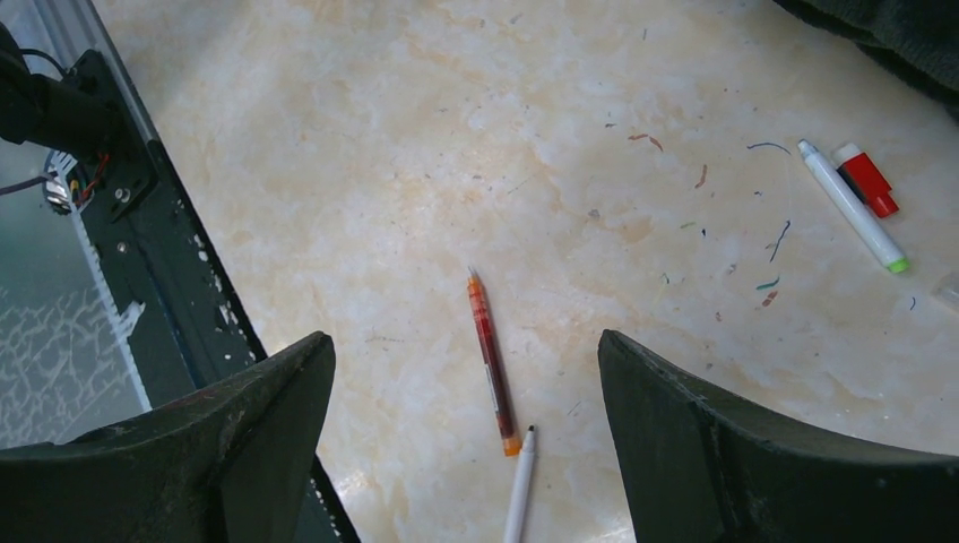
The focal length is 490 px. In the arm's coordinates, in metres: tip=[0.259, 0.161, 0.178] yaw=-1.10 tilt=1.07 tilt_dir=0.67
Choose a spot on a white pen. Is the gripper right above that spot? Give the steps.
White pen: at (880, 243)
Where the gripper would land: (564, 349)
Offset right in the picture ≈ 0.165 m
Offset up in the picture ≈ 0.052 m
Picture right, in the arm's axes = (cos(yaw), sin(yaw)) = (cos(-1.10), sin(-1.10)) = (0.454, -0.891)
Picture up, in the arm's axes = (-sin(yaw), cos(yaw)) = (0.891, 0.454)
Move = offset right × picture right + offset up × picture up = 0.165 × (0.454, -0.891) + 0.052 × (0.891, 0.454) = (0.121, -0.123) m
Goal = tip + move = (0.259, 0.161) + (0.121, -0.123) = (0.380, 0.038) m
Distance to move = √(0.121² + (-0.123)²) = 0.173 m
Lined up (within 0.02 m)? 0.173 ≥ 0.02, so no
